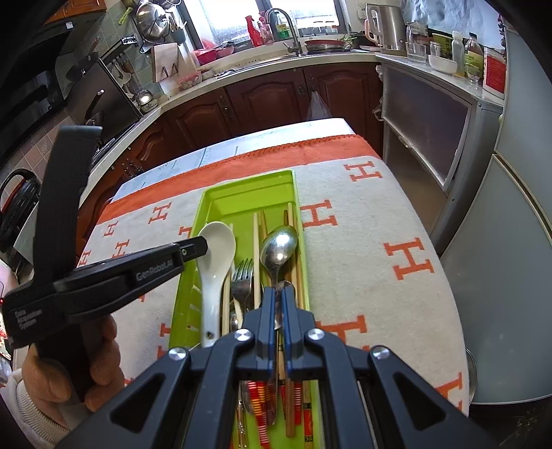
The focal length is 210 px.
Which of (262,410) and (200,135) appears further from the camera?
(200,135)

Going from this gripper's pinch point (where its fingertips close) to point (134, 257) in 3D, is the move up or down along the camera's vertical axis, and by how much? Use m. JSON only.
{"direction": "up", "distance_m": 0.028}

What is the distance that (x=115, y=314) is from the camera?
0.763 ft

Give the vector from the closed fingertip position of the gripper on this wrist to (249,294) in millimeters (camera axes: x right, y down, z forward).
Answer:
(-26, 14, 57)

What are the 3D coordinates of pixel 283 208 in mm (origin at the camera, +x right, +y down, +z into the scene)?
(9, -38, 267)

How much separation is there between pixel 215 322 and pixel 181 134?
110.0 centimetres

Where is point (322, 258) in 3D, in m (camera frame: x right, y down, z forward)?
(0.047, 0.021, 0.215)

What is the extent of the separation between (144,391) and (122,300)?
42 mm

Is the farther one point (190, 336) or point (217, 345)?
point (190, 336)

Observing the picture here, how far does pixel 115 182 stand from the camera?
57.5 cm

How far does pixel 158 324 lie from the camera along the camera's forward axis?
8.30 inches

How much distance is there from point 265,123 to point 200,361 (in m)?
1.064

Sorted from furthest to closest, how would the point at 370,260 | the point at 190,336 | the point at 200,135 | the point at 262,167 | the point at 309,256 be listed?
the point at 200,135 → the point at 262,167 → the point at 309,256 → the point at 370,260 → the point at 190,336

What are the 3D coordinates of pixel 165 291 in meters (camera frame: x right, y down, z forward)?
(-0.143, 0.068, 0.238)

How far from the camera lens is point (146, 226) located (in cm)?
33.4

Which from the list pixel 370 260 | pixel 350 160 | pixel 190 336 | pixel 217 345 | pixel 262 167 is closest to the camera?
pixel 217 345

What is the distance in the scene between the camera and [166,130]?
875 millimetres

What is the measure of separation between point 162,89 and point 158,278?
1.304m

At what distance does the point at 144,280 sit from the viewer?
8.4 centimetres

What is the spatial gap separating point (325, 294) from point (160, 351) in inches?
7.59

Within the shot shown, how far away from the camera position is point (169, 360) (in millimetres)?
61

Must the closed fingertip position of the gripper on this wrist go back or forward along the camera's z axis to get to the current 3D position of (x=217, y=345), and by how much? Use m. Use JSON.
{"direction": "back", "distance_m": 0.057}

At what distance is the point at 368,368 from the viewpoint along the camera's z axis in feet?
0.207

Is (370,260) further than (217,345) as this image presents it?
Yes

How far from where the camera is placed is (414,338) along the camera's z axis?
0.141 metres

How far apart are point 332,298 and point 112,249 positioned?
0.404 meters

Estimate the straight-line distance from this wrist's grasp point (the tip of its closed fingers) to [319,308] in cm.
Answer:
7.2
